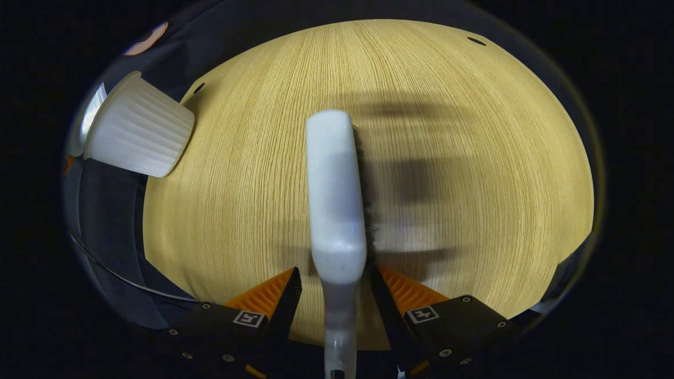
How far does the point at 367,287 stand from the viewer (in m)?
0.122

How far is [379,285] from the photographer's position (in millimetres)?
103

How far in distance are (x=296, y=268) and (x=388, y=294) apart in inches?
2.70

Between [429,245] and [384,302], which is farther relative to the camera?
[429,245]

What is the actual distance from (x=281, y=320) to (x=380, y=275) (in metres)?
0.072

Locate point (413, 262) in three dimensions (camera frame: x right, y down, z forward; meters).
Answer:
(0.060, 0.065, 0.123)

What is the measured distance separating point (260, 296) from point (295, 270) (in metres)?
0.040

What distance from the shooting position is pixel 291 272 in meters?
0.113

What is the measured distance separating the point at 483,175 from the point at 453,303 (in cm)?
11.9

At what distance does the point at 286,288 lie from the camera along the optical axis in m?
0.095

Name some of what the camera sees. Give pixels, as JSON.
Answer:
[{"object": "small broom", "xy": [334, 197]}]

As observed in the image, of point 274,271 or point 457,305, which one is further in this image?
point 274,271

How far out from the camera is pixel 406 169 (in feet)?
0.442

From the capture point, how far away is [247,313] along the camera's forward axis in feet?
0.196

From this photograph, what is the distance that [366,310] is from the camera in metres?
0.119

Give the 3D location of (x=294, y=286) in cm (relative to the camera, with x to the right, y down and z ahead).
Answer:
(-2.9, 7.7, 10.8)

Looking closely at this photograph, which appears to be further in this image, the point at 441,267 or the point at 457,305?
the point at 441,267

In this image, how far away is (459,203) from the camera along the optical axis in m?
0.122
